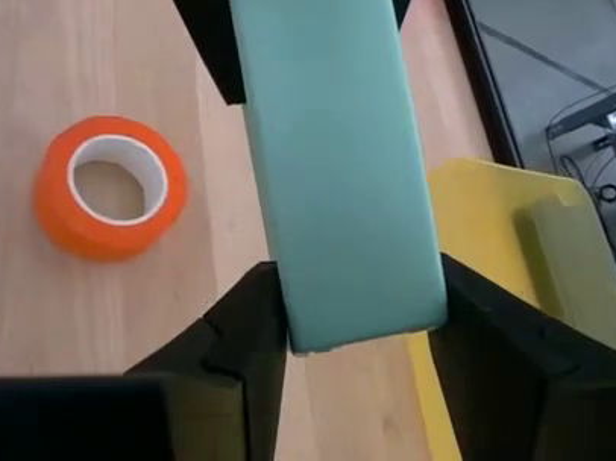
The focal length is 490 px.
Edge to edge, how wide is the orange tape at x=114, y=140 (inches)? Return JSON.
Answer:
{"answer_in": 2.3}
